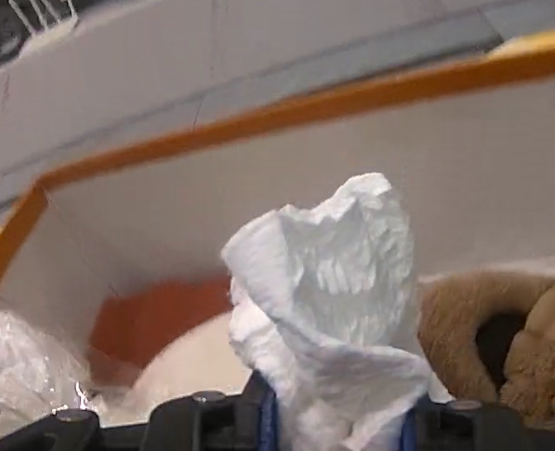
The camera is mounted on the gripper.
Q1. the depth at the surface at (241, 69)? [feet]
A1. Estimated at 5.4 feet.

Q2. From the surface at (241, 69), how far is the surface at (155, 201)? [feet]
A2. Close to 4.6 feet.

Q3. What depth does the camera see the surface at (155, 201) at? [feet]
A3. Maybe 1.0 feet.

Q4. How far off is the surface at (452, 295) from whoever took this picture? [feet]
A4. 0.7 feet or so.

Q5. How far off is the surface at (232, 29) from whoever took this picture? [feet]
A5. I'd say 5.1 feet.

Q6. Looking from the camera, how much further away is the surface at (278, 43) than the surface at (223, 225)? [feet]
A6. I'd say 4.2 feet.

Q7. what depth is the surface at (294, 58) at
[feet]
A7. Around 5.3 feet.

Q8. What's the distance between the surface at (223, 225) and the surface at (294, 58)? [feet]
A8. roughly 4.6 feet

